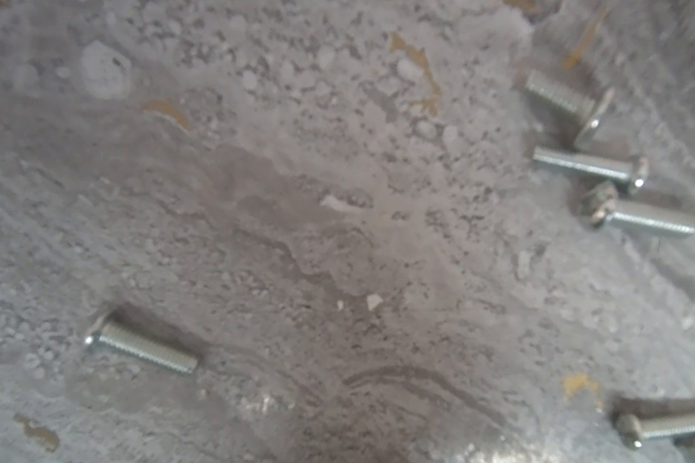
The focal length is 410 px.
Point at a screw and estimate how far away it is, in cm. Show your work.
Pixel: (113, 335)
Edges: (91, 327), (197, 357)
Span in the image = sqrt((197 - 91)^2 + (357 - 327)^2) = 110 px
Real span: about 2.5 cm
Distance = focal length * real span / span in the image = 410 * 2.5 / 110 = 9.3 cm
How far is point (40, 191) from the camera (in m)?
0.087
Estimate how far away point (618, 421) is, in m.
0.096
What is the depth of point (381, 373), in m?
0.095
